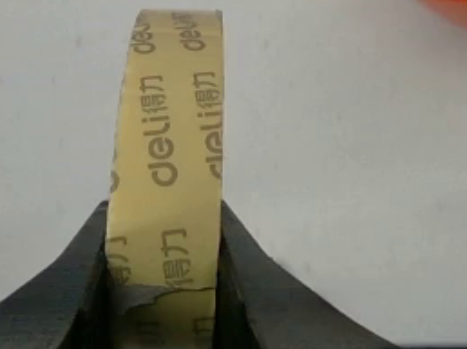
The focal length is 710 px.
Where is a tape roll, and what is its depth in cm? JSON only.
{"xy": [163, 226], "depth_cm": 11.7}
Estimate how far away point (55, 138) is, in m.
0.58
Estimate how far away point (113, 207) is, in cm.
11.8
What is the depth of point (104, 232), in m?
0.12
